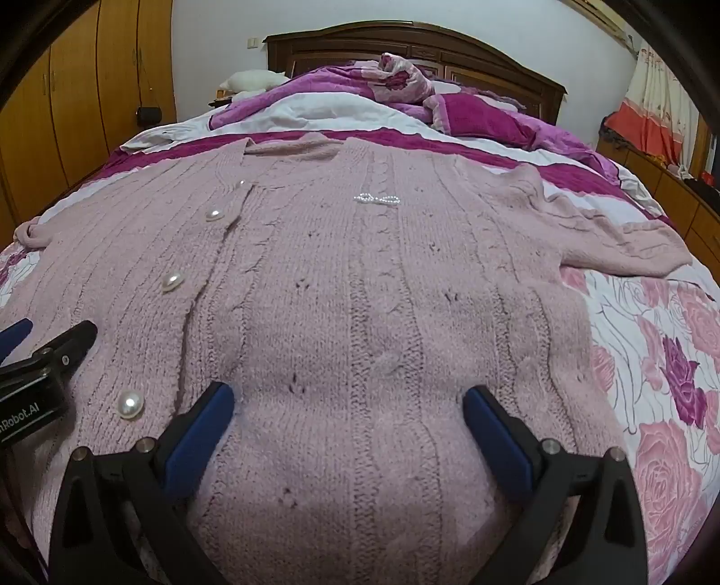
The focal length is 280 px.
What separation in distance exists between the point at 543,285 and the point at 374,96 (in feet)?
2.253

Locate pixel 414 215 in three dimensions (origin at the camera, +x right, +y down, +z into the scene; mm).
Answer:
(48, -65, 185)

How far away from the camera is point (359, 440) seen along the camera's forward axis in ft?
0.255

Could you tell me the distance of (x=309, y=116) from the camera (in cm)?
48.1

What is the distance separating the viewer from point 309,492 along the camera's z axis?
0.066m

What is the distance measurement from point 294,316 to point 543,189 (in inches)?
11.40

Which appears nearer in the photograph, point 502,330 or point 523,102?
point 502,330

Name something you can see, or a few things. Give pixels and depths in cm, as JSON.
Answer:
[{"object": "pearl buttons", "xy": [131, 405], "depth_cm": 7.6}]

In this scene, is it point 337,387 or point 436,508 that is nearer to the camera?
point 436,508

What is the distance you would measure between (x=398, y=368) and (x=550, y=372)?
67 millimetres

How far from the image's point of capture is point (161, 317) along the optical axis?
0.105m

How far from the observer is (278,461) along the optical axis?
72 millimetres

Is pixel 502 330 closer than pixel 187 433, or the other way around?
pixel 187 433

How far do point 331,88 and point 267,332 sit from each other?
680mm

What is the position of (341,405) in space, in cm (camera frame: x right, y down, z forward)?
(-0.2, 3.2, 8.6)

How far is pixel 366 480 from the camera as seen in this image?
0.225ft

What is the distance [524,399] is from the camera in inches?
3.35

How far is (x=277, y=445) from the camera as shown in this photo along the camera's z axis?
7.5 centimetres
